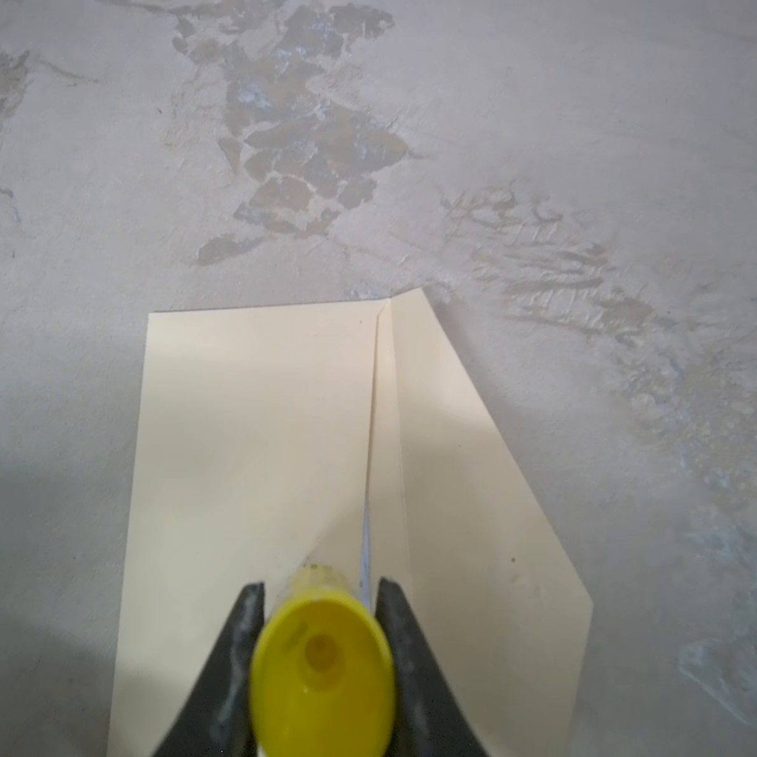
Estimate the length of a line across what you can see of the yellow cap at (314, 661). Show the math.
Actual size ≈ 2.2 cm
Opposite edges: (252, 661), (392, 661)
Apparent size = 392 − 252 = 140 px
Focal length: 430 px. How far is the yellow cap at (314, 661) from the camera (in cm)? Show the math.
Depth = focal length × actual size / apparent size = 430 × 2.2 / 140 = 6.8 cm
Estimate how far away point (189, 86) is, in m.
0.238
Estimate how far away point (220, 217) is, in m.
0.210
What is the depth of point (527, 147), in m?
0.205
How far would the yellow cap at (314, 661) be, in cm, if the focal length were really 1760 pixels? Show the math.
Depth = focal length × actual size / apparent size = 1760 × 2.2 / 140 = 27.7 cm
